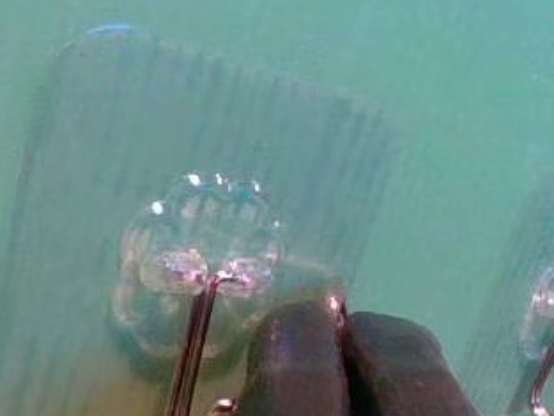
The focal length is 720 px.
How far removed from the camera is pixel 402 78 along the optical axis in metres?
0.105

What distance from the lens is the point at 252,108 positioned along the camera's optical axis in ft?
0.304

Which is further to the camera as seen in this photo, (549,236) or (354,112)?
(549,236)

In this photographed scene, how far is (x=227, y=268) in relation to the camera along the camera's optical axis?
0.097 m

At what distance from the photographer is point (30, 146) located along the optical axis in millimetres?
78

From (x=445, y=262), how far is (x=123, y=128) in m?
0.065

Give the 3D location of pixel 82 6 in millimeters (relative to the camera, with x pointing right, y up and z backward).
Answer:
(-20, 21, -77)

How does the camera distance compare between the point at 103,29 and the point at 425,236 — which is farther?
the point at 425,236

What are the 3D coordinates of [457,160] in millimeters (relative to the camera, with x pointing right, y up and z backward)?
(29, 8, -118)

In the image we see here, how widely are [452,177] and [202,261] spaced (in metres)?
0.047

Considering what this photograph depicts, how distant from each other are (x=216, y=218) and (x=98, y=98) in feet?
0.074

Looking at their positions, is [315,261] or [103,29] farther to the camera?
[315,261]

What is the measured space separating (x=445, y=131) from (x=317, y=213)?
2.6cm

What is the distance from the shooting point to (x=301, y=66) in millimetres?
95

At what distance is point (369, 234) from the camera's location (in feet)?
0.365

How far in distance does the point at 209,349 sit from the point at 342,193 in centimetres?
3.0

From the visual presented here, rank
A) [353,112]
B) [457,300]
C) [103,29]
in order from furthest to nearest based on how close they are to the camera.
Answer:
[457,300], [353,112], [103,29]

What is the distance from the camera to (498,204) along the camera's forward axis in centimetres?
12.8

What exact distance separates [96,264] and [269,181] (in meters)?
0.026

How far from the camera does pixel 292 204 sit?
0.100m

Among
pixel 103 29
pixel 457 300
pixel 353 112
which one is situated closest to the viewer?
pixel 103 29

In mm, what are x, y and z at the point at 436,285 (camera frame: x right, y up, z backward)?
(28, -14, -126)

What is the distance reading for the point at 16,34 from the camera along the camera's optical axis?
0.074 m
